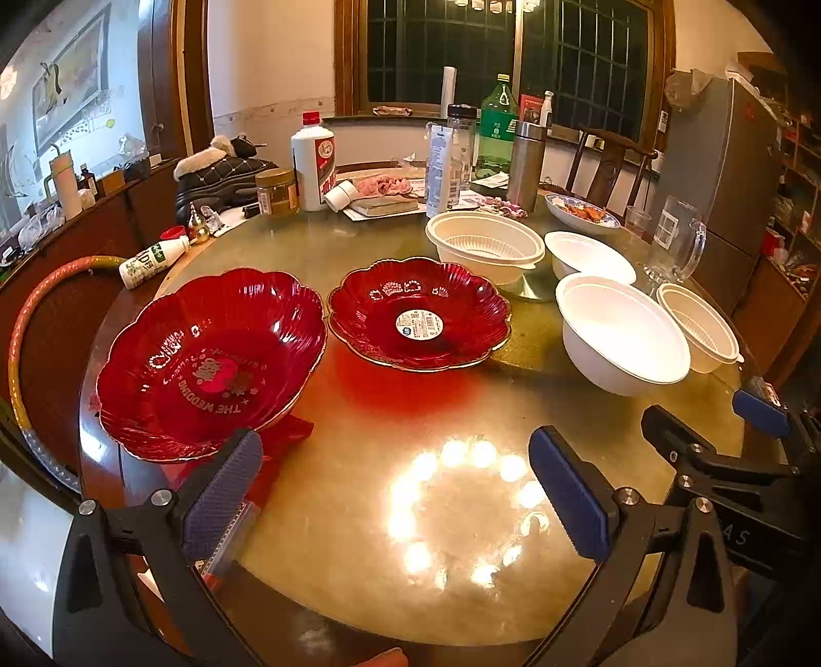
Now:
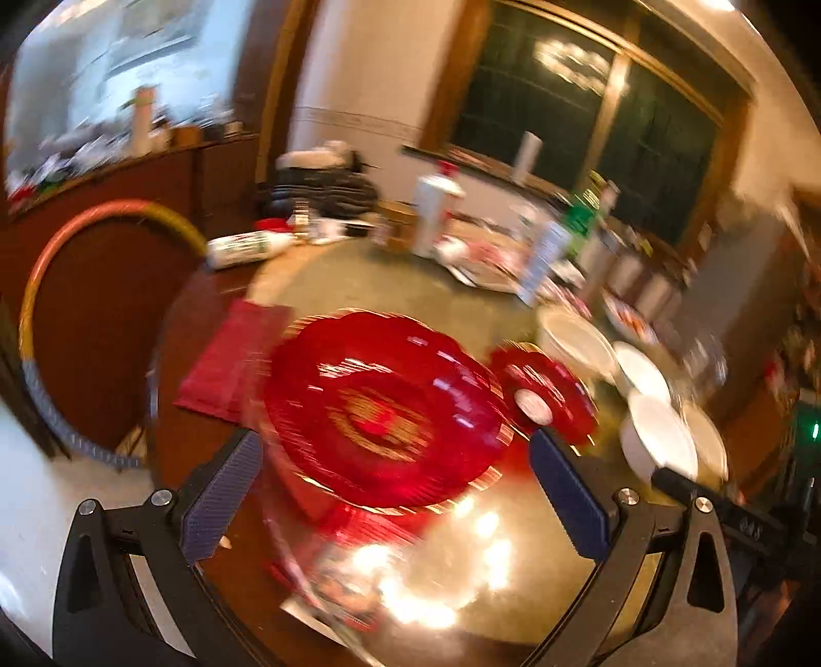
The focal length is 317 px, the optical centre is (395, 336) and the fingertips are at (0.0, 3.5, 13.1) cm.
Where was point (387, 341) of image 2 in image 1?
[222, 298]
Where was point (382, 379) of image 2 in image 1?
[220, 337]
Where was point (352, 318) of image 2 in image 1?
[186, 288]
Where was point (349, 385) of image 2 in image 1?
[190, 352]
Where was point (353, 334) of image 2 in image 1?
[189, 302]
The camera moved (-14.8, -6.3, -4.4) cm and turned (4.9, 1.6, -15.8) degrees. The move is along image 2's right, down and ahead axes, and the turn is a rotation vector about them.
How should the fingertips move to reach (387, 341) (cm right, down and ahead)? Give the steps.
In image 1: (222, 298)
Lens distortion: too large to triangulate
Depth ≈ 30.9 cm
Right of the camera = (x - centre x) · depth / focal length = (387 - 395) · 30.9 / 317 = -0.8 cm
Down from the camera = (y - centre y) · depth / focal length = (341 - 336) · 30.9 / 317 = 0.5 cm
From the fingertips = (right, down, depth) - fingertips = (-0.8, 0.5, 30.9) - (0.0, 3.5, 13.1) = (-0.8, -3.0, 17.8) cm
Between the fingers? no
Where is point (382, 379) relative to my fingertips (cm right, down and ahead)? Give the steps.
In image 1: (220, 337)
Lens distortion: too large to triangulate
Depth ≈ 30.1 cm
Right of the camera = (x - centre x) · depth / focal length = (382 - 395) · 30.1 / 317 = -1.2 cm
Down from the camera = (y - centre y) · depth / focal length = (379 - 336) · 30.1 / 317 = 4.1 cm
From the fingertips = (right, down, depth) - fingertips = (-1.2, 4.1, 30.1) - (0.0, 3.5, 13.1) = (-1.2, 0.6, 17.0) cm
Between the fingers? no
